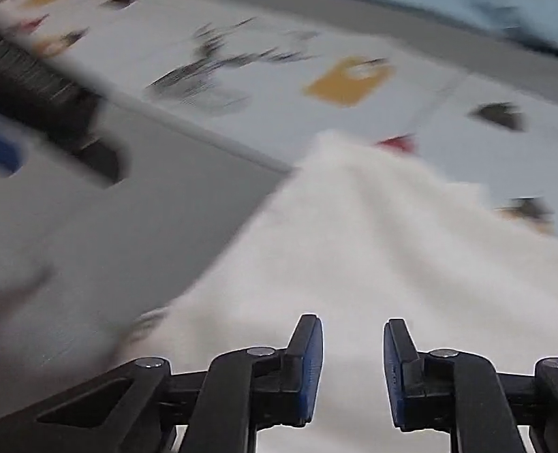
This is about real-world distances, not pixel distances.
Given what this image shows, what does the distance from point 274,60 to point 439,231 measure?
0.34m

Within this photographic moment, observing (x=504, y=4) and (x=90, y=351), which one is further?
(x=504, y=4)

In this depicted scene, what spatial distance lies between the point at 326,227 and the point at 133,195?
16.7cm

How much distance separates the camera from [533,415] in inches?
3.20

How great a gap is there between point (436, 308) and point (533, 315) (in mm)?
68

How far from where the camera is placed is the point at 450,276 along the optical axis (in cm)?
32.8

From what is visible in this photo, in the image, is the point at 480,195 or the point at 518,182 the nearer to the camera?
the point at 480,195

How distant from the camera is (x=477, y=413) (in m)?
0.07

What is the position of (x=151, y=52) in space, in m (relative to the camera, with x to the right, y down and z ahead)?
(-0.165, -0.215, 0.605)

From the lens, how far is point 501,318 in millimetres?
304

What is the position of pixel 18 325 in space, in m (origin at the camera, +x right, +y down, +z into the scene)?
(-0.174, 0.065, 0.302)

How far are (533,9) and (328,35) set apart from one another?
1.082ft

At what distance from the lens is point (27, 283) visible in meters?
0.33

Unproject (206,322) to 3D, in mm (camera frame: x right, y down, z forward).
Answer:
(-41, 53, 278)

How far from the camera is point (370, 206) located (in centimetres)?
34.9

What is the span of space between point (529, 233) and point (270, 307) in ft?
0.69

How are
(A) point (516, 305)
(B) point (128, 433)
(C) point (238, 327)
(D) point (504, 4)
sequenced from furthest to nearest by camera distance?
1. (D) point (504, 4)
2. (A) point (516, 305)
3. (C) point (238, 327)
4. (B) point (128, 433)

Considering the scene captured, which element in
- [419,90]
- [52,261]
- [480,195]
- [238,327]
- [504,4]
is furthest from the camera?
[504,4]

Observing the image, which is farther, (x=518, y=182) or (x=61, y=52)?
(x=61, y=52)

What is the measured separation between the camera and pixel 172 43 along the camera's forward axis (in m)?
0.63

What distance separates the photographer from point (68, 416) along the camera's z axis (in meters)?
0.08

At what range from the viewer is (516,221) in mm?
361
